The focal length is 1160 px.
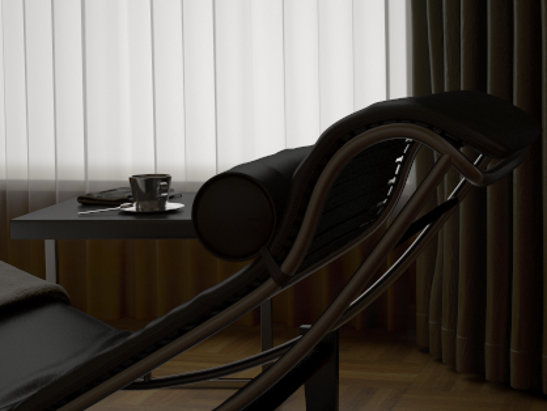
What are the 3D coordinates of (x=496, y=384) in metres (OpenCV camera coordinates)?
(0.59, 0.47, 3.03)

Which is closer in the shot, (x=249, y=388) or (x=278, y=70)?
(x=249, y=388)

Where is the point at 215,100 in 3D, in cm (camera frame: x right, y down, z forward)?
(-18, -32, 357)

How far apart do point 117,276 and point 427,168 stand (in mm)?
1096

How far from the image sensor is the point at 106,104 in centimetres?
371

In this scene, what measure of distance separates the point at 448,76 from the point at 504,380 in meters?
0.81

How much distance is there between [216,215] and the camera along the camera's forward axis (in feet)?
5.45

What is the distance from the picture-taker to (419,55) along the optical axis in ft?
10.7

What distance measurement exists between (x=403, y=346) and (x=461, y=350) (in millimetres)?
416

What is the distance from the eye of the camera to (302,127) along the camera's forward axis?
353 cm

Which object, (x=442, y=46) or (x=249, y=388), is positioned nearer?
(x=249, y=388)

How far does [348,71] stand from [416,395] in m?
1.03

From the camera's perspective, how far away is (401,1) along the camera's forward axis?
3360mm

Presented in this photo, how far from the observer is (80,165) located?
380cm

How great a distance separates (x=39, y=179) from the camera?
382 cm

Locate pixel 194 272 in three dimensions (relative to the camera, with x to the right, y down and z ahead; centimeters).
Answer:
(-24, 21, 367)

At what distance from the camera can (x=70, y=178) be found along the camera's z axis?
3.79 metres

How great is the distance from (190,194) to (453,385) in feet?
2.78

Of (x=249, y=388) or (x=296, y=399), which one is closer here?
(x=249, y=388)

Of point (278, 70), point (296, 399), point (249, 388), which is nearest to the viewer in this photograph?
point (249, 388)

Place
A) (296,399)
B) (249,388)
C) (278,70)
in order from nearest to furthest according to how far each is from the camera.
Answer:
(249,388)
(296,399)
(278,70)

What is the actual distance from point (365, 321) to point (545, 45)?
1127mm

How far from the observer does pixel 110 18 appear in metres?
3.67
